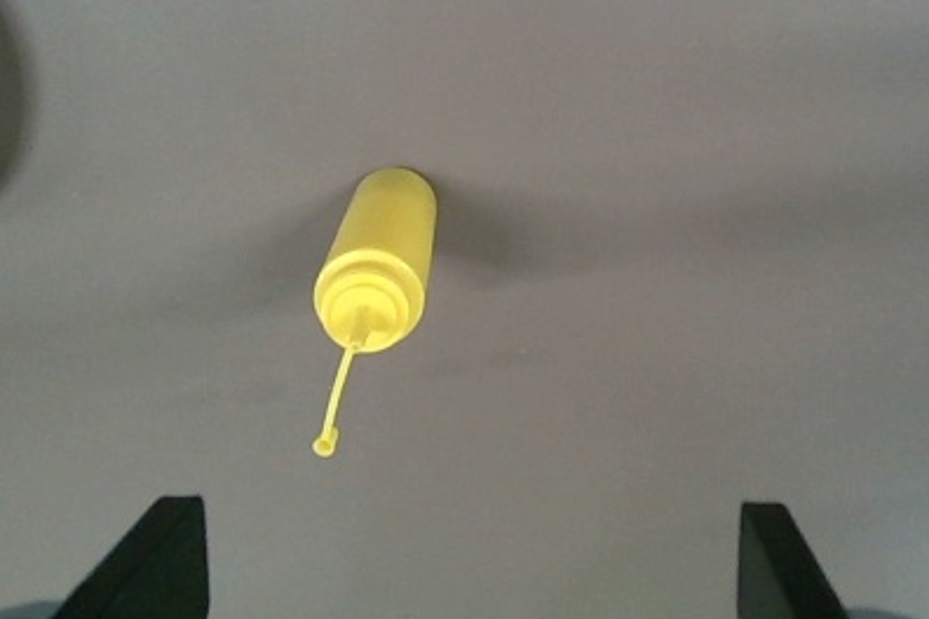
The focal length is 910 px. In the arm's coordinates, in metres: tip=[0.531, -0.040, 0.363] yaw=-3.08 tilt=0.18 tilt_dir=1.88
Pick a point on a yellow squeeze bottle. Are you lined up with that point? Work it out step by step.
Yellow squeeze bottle: at (376, 275)
Spot straight below the gripper: (485, 116)
Gap right in the picture ≈ -0.046 m
Gap up in the picture ≈ -0.036 m
Picture right, in the arm's axes = (cos(yaw), sin(yaw)) = (cos(-3.08), sin(-3.08)) = (-0.998, -0.062)
Picture up, in the arm's axes = (-sin(yaw), cos(yaw)) = (0.062, -0.998)
Move = gap right × picture right + gap up × picture up = -0.046 × (-0.998, -0.062) + (-0.036) × (0.062, -0.998) = (0.044, 0.039) m
Target = tip + move = (0.531, -0.040) + (0.044, 0.039) = (0.575, -0.001) m
Distance to move = √(0.044² + 0.039²) = 0.059 m
Lined up (within 0.02 m)? 0.059 ≥ 0.02, so no
